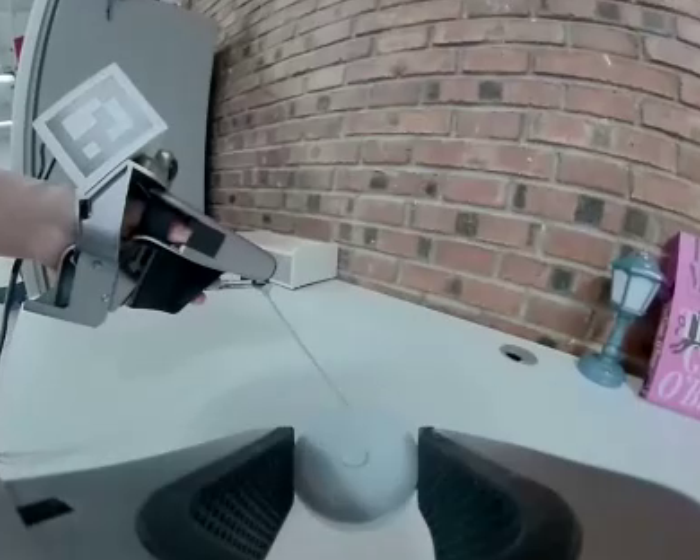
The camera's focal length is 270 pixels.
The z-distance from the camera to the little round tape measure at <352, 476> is 8.1 centimetres.
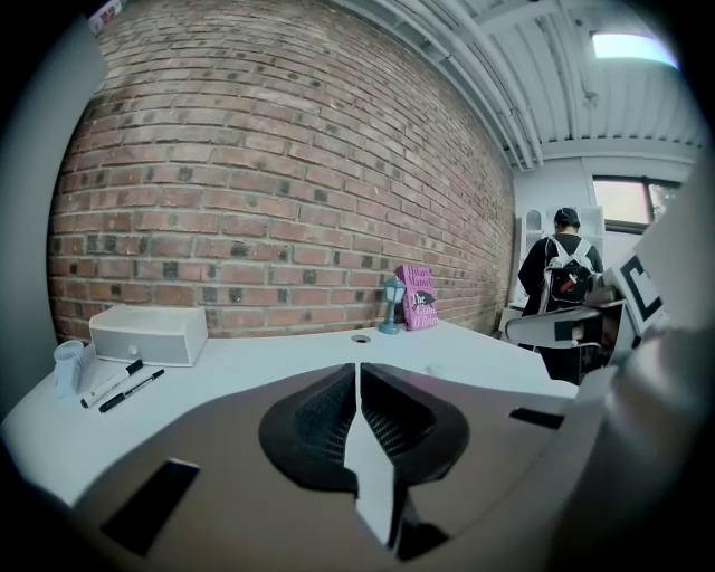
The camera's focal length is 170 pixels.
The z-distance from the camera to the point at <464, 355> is 40.6 centimetres.
